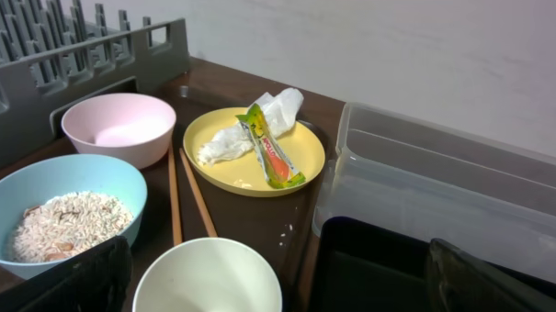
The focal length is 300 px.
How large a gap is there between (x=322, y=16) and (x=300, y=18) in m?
0.041

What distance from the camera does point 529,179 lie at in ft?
1.137

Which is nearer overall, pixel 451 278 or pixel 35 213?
pixel 451 278

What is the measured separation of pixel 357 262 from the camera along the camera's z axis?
0.294 meters

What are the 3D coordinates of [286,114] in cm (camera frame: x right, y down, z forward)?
(1.2, -6.1, 43.9)

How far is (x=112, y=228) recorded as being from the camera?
0.261 metres

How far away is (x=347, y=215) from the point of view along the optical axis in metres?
0.297

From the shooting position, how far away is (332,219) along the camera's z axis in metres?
0.283

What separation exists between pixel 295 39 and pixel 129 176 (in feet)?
1.373

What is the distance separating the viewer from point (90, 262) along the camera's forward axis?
80mm

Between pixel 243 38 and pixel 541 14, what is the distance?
1.602 ft

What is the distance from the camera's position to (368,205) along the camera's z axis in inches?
11.14

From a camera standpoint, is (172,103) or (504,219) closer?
(504,219)

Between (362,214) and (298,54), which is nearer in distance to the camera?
(362,214)

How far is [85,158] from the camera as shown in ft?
0.914

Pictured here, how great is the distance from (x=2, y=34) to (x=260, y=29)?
403 millimetres

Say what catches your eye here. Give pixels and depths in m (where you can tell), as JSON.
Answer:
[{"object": "clear tub", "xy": [442, 183]}, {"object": "black tray", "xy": [378, 276], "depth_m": 0.286}, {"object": "cup", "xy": [208, 285], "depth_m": 0.213}]

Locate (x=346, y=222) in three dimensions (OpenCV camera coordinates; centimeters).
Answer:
(6.6, 6.4, 28.5)
